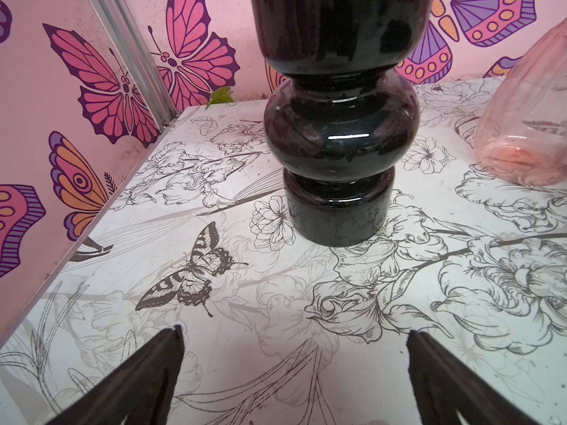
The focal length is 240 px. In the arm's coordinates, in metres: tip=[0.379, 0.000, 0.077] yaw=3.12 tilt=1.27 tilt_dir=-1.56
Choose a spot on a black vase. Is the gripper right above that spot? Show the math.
Black vase: pixel (338, 147)
Going straight down, the gripper lands at: (309, 385)
Offset right in the picture ≈ 0.029 m
Offset up in the picture ≈ 0.089 m
Picture right, in the arm's axes = (cos(yaw), sin(yaw)) = (cos(3.12), sin(3.12)) = (-1.000, 0.022)
Picture up, in the arm's axes = (-sin(yaw), cos(yaw)) = (-0.022, -1.000)
Move = offset right · picture right + offset up · picture up = 0.029 · (-1.000, 0.022) + 0.089 · (-0.022, -1.000) = (-0.031, -0.088) m
New position = tip + move = (0.379, 0.000) + (-0.031, -0.088) = (0.348, -0.088) m
Length of the move = √((-0.031)² + (-0.088)²) = 0.093 m
Lined up (within 0.02 m)? 0.093 ≥ 0.02, so no
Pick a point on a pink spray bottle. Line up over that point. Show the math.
Pink spray bottle: pixel (555, 110)
Going straight down, the gripper lands at: (309, 385)
Offset right in the picture ≈ 0.199 m
Offset up in the picture ≈ 0.142 m
Picture right, in the arm's axes = (cos(yaw), sin(yaw)) = (cos(3.12), sin(3.12)) = (-1.000, 0.022)
Picture up, in the arm's axes = (-sin(yaw), cos(yaw)) = (-0.022, -1.000)
Move = offset right · picture right + offset up · picture up = 0.199 · (-1.000, 0.022) + 0.142 · (-0.022, -1.000) = (-0.202, -0.138) m
New position = tip + move = (0.379, 0.000) + (-0.202, -0.138) = (0.177, -0.138) m
Length of the move = √((-0.202)² + (-0.138)²) = 0.245 m
Lined up before moving (within 0.02 m)? 0.245 ≥ 0.02, so no
